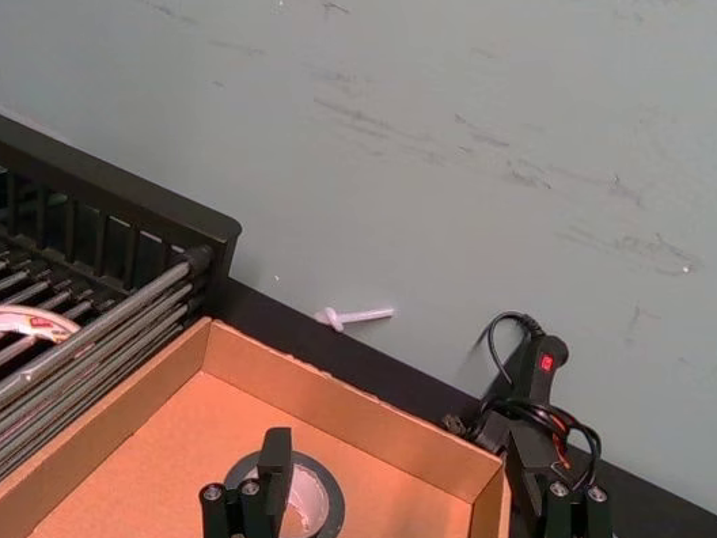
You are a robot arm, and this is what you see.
The image puts point x=452, y=488 at a depth of 31.6 cm.
Measured point to point, point x=535, y=148 and point x=212, y=26 are 23.9 cm apart.
The image puts point x=357, y=60 at a depth of 35.5 cm.
The depth at point x=212, y=26 is 38.3 cm.
As for point x=664, y=504 and point x=659, y=97, the farther away is point x=664, y=504.
The image puts point x=281, y=404 at a depth of 33.5 cm.
